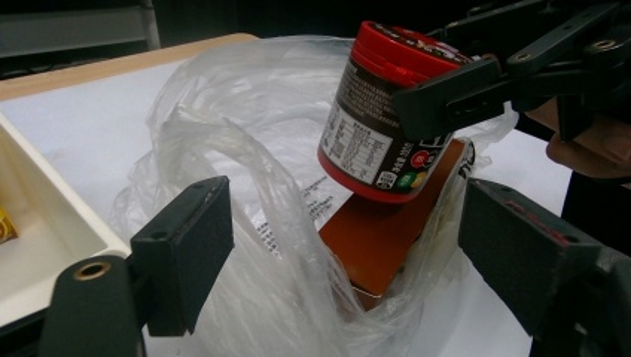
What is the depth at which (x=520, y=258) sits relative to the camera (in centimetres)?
7.4

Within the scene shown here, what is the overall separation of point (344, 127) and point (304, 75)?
155mm

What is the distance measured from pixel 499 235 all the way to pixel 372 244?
105mm

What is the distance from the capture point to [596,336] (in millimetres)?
62

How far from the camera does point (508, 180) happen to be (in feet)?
1.12

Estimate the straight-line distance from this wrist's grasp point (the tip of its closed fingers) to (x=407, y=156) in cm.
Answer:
5.4

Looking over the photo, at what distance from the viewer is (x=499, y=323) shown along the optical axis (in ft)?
0.71

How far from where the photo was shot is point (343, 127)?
15.9cm

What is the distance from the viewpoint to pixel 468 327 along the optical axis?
0.689ft

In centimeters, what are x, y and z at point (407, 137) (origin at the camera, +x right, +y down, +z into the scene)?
(4.0, -1.8, 14.3)

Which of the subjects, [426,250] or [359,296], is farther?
[426,250]

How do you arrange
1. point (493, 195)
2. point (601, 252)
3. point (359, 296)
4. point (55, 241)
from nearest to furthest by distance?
point (601, 252)
point (493, 195)
point (359, 296)
point (55, 241)

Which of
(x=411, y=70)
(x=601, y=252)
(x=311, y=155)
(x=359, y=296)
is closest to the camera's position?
(x=601, y=252)

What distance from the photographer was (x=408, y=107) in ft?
0.44

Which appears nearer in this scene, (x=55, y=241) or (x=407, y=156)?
(x=407, y=156)

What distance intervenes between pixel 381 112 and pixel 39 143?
315 millimetres

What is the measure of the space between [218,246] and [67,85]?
0.44 meters

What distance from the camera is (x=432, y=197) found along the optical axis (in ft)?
0.73

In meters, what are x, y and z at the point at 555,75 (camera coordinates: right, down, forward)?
(0.085, -0.037, 0.113)

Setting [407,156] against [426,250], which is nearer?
[407,156]

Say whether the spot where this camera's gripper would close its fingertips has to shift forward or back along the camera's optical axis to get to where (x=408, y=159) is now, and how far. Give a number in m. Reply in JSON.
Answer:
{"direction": "forward", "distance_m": 0.040}

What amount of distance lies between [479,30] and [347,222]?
129mm

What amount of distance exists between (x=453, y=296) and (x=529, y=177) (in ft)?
0.67

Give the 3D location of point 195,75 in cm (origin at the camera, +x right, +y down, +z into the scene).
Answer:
(-8.6, -7.5, 23.1)

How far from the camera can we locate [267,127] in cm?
35.3

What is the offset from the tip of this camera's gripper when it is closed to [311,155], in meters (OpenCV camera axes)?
(-0.014, -0.032, 0.216)

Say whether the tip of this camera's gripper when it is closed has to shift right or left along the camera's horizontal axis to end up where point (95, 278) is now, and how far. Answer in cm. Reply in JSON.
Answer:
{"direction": "left", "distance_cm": 5.0}
